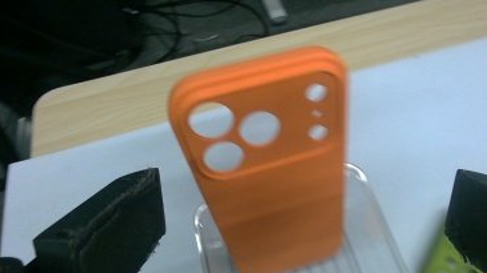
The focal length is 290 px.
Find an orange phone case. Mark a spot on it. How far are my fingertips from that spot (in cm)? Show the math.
Where the fingertips would meet: pixel (305, 176), depth ≈ 11.2 cm
Orange phone case: pixel (274, 196), depth ≈ 15.3 cm
Ahead = object depth - fingertip depth = 15.3 - 11.2 = 4.1 cm
Right of the fingertips ≈ -1.2 cm
Down from the fingertips ≈ 1.3 cm
Total distance = sqrt(ahead^2 + right^2 + down^2) = sqrt(4.1^2 + (-1.2)^2 + 1.3^2) = 4.5 cm
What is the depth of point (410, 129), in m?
0.265
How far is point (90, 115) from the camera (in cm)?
30.6
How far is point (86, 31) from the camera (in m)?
1.055
